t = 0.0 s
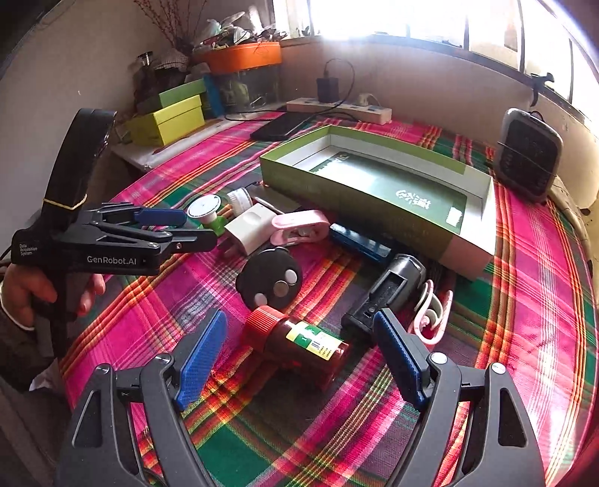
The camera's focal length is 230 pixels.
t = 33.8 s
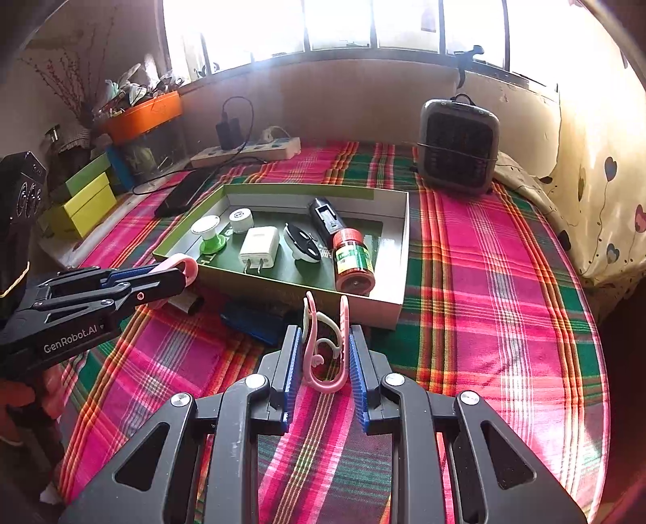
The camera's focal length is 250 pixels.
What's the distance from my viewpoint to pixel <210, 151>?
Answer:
around 0.502 meters
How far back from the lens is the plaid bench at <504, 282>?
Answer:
around 0.199 meters
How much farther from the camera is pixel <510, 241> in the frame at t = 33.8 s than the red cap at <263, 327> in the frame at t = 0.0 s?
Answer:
0.120 meters
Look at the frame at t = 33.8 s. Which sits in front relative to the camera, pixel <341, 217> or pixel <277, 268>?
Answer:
pixel <277, 268>
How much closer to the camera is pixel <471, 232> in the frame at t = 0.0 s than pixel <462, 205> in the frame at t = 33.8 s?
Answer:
0.108 meters
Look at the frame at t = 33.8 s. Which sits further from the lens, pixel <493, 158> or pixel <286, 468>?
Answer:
pixel <493, 158>
